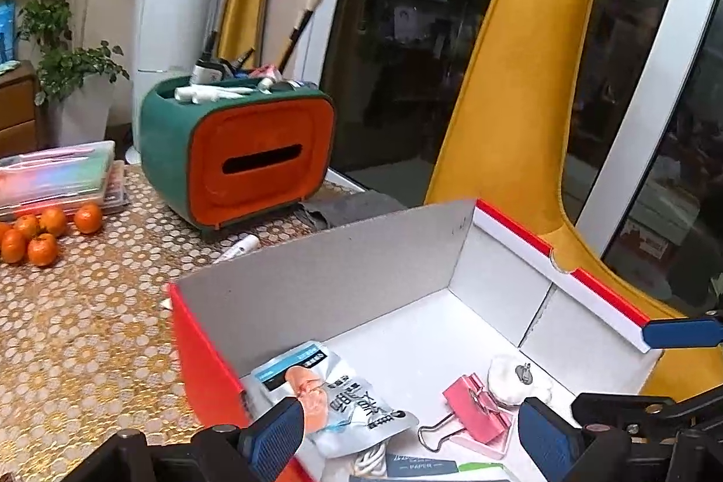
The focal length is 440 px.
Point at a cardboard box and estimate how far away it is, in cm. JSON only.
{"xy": [427, 291], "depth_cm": 43.4}
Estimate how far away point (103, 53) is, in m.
1.061
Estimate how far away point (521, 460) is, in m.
0.312
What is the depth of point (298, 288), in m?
0.299
